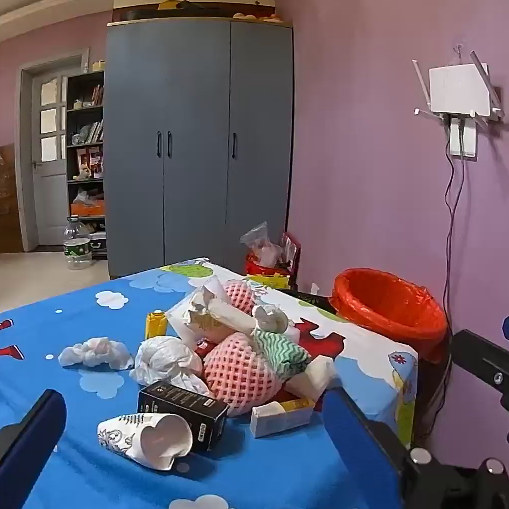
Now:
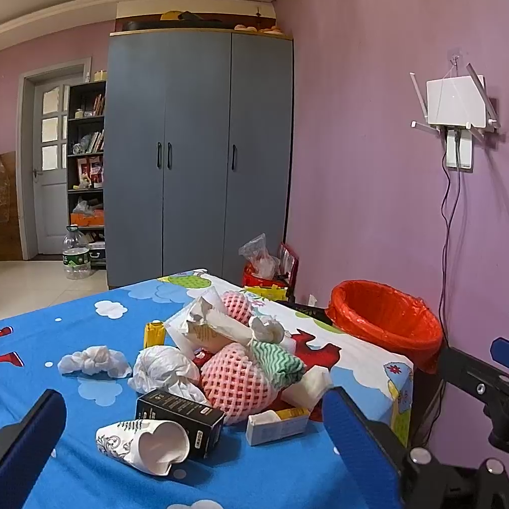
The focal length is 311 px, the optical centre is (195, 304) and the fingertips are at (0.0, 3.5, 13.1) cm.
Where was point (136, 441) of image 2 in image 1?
[138, 435]
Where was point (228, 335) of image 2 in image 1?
[231, 325]
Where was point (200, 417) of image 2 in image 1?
[203, 410]
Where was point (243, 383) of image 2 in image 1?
[246, 374]
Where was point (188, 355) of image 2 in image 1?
[190, 345]
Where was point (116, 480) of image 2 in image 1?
[118, 475]
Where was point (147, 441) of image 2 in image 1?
[150, 435]
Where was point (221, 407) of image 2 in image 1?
[224, 398]
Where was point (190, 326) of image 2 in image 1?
[192, 316]
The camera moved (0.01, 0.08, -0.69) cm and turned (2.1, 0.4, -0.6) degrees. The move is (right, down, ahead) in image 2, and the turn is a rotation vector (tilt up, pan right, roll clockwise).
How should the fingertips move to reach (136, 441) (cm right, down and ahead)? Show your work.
In image 1: (138, 435)
Lens distortion: too large to triangulate
Depth by eye ≈ 23.4 cm
Right of the camera ≈ -4.8 cm
Down from the camera ≈ 11.3 cm
From the fingertips = (right, down, depth) − fingertips = (-4.8, 11.3, 23.4) − (0.0, 3.5, 13.1) = (-4.8, 7.8, 10.3) cm
Is that point where the fingertips would close? no
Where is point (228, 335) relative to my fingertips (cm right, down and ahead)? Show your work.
In image 1: (231, 325)
Lens distortion: small
Without the rotation = (231, 325) rotated by (-2.1, -0.4, 0.6) degrees = (229, 337)
Disparity in y = 337 − 335 = 2 px, too small to triangulate
Depth by eye ≈ 36.3 cm
Right of the camera = (x − centre x) × depth ÷ focal length = (228 − 195) × 36.3 ÷ 311 = 3.9 cm
Down from the camera = (y − centre y) × depth ÷ focal length = (335 − 304) × 36.3 ÷ 311 = 3.6 cm
From the fingertips = (right, down, depth) − fingertips = (3.9, 3.6, 36.3) − (0.0, 3.5, 13.1) = (3.9, 0.1, 23.2) cm
Is that point where the fingertips would close? no
